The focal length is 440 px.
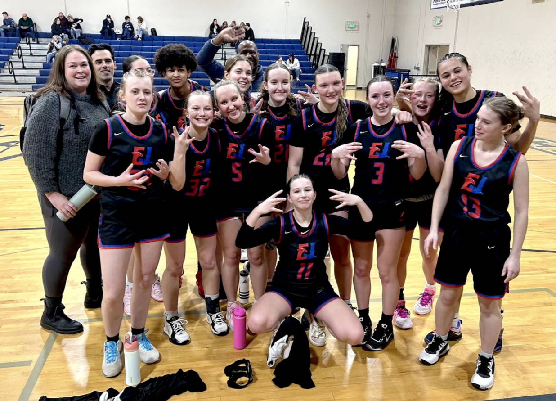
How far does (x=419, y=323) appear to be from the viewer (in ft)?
11.2

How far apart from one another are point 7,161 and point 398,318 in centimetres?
768

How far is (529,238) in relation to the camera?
196 inches

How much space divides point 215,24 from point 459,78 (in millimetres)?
19483

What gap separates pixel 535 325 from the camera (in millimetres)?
3362

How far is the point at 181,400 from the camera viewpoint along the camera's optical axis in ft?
8.44

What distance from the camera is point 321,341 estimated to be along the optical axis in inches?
122

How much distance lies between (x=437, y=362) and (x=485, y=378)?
329 millimetres

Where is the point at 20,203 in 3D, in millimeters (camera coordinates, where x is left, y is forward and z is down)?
(3476, 5936, 43)

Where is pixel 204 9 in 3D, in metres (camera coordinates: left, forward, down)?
(3.58, 21.26, -9.29)

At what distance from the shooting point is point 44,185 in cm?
285

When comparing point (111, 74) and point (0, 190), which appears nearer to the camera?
point (111, 74)

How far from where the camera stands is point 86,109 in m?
2.94

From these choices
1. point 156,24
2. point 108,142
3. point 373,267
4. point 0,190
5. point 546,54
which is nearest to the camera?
point 108,142

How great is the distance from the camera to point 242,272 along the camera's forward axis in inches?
155

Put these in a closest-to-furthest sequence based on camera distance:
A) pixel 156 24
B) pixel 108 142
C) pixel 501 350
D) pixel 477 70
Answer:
pixel 108 142 → pixel 501 350 → pixel 477 70 → pixel 156 24

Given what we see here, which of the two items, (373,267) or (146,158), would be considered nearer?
(146,158)

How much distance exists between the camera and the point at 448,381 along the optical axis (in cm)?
276

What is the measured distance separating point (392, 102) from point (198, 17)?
819 inches

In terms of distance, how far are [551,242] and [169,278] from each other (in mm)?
4208

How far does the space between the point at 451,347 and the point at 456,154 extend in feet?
4.72

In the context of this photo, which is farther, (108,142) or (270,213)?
(270,213)

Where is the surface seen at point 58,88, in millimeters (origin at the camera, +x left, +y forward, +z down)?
(1433, 2856, -730)
